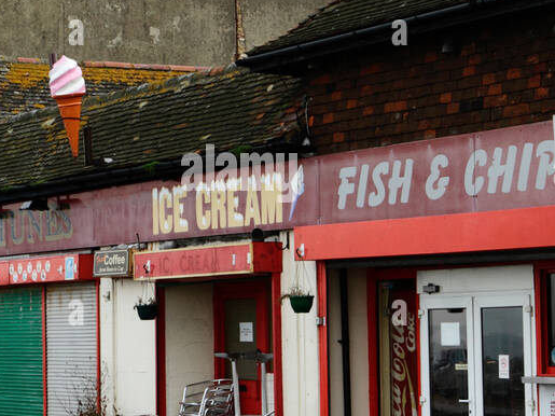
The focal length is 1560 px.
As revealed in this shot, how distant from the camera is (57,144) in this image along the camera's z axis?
20554mm

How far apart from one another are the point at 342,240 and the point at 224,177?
2167 millimetres

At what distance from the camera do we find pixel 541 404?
46.1 ft

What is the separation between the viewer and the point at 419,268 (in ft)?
50.5

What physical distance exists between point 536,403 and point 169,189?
18.1 feet

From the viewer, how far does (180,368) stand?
18193mm

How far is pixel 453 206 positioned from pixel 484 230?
0.58 metres

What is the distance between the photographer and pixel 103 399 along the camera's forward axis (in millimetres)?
18961

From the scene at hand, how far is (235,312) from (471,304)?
164 inches

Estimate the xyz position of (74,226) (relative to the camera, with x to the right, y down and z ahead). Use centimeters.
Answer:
(-255, 24, 1955)

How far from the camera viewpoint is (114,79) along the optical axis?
23905 millimetres

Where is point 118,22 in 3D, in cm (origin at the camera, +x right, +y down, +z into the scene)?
(-280, -326, 2726)

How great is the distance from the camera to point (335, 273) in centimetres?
1588

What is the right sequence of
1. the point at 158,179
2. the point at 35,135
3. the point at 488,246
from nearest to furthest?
the point at 488,246 < the point at 158,179 < the point at 35,135

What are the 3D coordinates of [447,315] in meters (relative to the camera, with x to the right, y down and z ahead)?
(1.65, 1.04, 15.07)

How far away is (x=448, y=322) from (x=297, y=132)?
8.45 feet

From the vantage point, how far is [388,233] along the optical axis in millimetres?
14740

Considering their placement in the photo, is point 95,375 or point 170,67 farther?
point 170,67

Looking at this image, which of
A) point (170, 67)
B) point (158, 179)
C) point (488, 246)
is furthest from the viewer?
point (170, 67)

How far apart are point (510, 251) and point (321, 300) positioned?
2.59 metres

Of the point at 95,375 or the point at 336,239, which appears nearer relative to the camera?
the point at 336,239

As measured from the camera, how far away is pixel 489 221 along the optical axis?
1368 cm

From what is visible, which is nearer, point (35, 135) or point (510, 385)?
point (510, 385)
